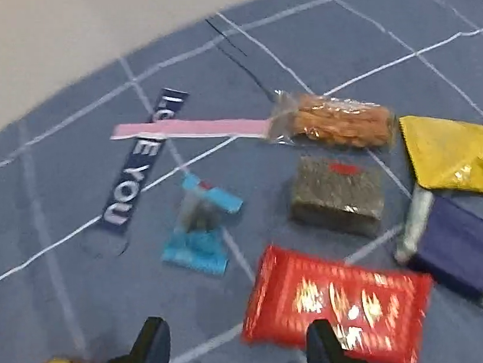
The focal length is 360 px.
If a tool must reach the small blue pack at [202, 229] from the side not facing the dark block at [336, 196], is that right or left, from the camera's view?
left

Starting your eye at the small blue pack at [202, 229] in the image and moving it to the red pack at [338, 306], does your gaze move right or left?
right

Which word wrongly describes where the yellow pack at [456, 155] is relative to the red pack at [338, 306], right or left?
left

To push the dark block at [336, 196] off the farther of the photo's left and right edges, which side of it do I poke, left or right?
right

